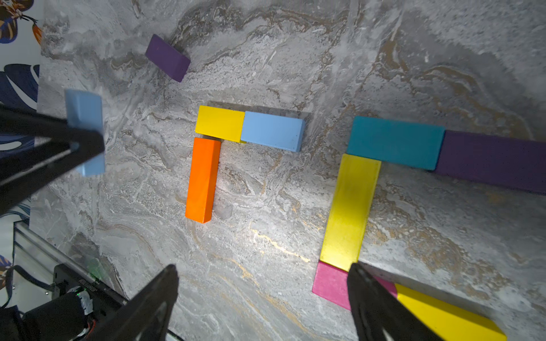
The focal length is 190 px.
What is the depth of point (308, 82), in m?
0.19
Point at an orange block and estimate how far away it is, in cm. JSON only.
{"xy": [205, 157], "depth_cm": 21.6}
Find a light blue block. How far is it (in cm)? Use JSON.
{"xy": [84, 103], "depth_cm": 15.4}
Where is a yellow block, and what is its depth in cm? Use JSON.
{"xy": [359, 169], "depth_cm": 15.5}
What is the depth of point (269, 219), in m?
0.20
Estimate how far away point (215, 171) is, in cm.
22.1
